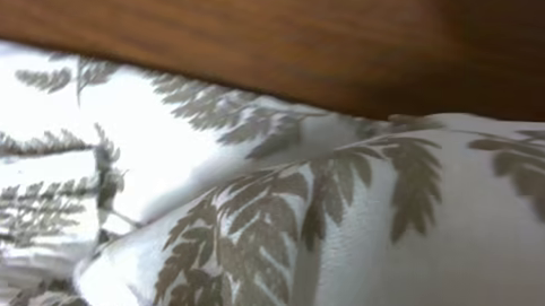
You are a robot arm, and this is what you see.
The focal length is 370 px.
please estimate depth for pixel x=288, y=87
A. 18.1 centimetres
B. 98.4 centimetres
C. 55.9 centimetres
D. 31.8 centimetres
A.
Can you tell how far pixel x=40, y=274 is from the camera?
A. 24.2 centimetres
B. 36.2 centimetres
C. 16.1 centimetres
D. 54.3 centimetres
C.
How far are pixel x=139, y=206 and pixel x=79, y=139 from each other?
A. 2.4 centimetres
B. 4.5 centimetres
B.
What depth does the camera see pixel x=139, y=206 at?
A. 29.4 centimetres
B. 10.0 centimetres
C. 17.1 centimetres
C.
